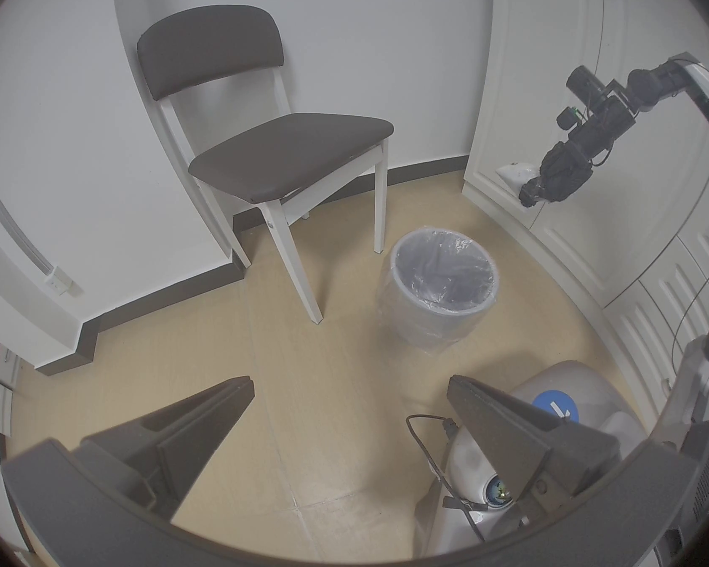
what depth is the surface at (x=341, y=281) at 70.8 centimeters
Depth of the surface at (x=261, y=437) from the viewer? 45.0 centimeters
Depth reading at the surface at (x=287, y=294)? 68.8 centimeters
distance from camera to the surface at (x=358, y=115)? 71.2 centimeters
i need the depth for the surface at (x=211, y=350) 57.7 centimeters
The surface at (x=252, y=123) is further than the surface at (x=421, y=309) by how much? 20.4 centimeters
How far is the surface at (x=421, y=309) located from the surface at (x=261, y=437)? 48.8 centimeters
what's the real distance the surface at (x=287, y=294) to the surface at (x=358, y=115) 72.9 centimeters
